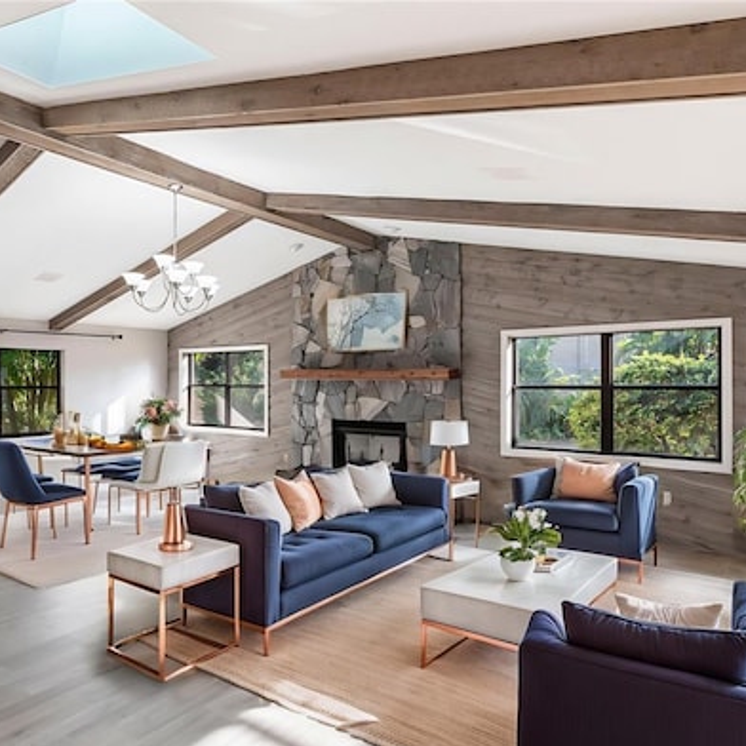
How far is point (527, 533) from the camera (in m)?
3.557
